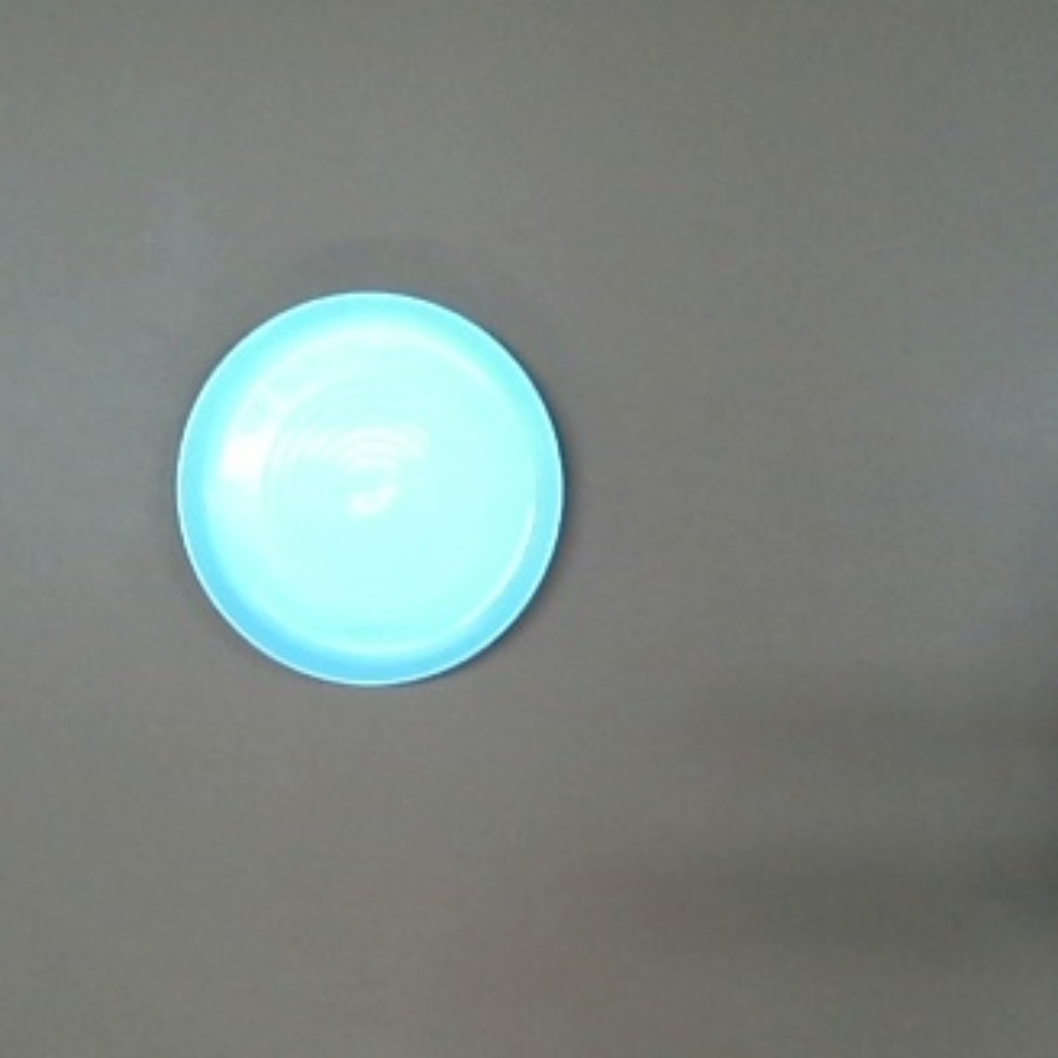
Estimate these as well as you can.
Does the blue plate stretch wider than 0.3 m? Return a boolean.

False

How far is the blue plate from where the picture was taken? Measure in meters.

Approximately 0.605 m.

